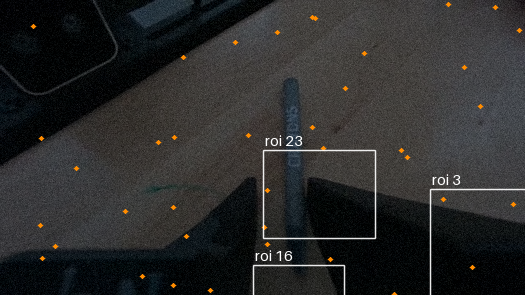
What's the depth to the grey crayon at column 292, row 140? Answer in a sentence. Measured from the camera, the grey crayon at column 292, row 140 is 4.7 in away.
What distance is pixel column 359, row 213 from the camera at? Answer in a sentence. From the lens, pixel column 359, row 213 is about 2.8 in away.
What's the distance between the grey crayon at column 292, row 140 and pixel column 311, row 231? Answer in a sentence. The segment joining the grey crayon at column 292, row 140 and pixel column 311, row 231 has a length of 1.5 in.
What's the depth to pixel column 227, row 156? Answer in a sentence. Along the camera's viewing axis, pixel column 227, row 156 is 4.7 in out.
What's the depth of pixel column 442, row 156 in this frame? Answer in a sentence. Along the camera's viewing axis, pixel column 442, row 156 is 4.9 in out.
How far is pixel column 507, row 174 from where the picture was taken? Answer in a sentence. Seen from the camera, pixel column 507, row 174 lies at a depth of 4.8 in.
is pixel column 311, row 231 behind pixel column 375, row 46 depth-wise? No.
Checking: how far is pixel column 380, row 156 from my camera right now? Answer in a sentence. The picture puts pixel column 380, row 156 at a depth of 4.9 in.
